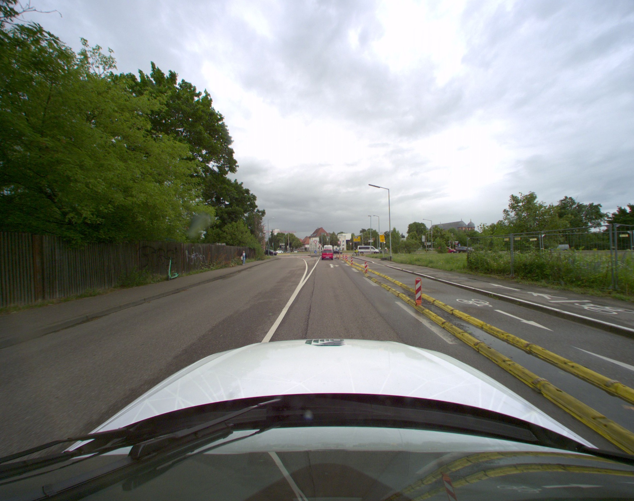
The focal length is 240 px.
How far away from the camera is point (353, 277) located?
12573mm

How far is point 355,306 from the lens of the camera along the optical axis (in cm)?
626

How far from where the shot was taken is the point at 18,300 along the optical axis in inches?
253

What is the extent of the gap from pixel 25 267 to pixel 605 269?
16.6 m

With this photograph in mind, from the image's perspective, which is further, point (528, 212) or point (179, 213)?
point (528, 212)

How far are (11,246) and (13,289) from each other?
1128mm

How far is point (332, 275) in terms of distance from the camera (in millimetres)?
13752

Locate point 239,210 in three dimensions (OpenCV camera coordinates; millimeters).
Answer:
(-13582, -6210, 39296)

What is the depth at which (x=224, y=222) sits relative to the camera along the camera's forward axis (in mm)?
40033

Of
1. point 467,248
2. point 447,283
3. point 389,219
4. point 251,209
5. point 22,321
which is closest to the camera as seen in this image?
point 22,321

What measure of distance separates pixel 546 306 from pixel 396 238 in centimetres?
4751

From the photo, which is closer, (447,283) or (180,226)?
(180,226)

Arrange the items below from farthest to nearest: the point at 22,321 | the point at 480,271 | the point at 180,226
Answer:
the point at 480,271 > the point at 180,226 > the point at 22,321

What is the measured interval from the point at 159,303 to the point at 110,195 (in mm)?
3487

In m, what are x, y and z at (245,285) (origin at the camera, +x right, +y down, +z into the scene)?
(-3.50, 1.64, 10.99)

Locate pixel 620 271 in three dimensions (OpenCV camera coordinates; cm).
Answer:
(854, 63, 677)

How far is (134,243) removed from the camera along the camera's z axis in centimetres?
1051

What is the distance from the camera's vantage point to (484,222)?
1329 centimetres

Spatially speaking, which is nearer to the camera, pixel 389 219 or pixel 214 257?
pixel 214 257

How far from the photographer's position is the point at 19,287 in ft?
21.2

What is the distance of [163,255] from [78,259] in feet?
16.1

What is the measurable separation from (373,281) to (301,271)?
22.2 feet

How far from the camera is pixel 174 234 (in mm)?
11169
